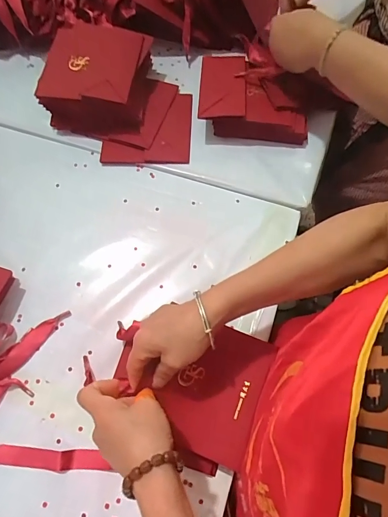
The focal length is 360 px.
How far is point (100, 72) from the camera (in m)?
0.53
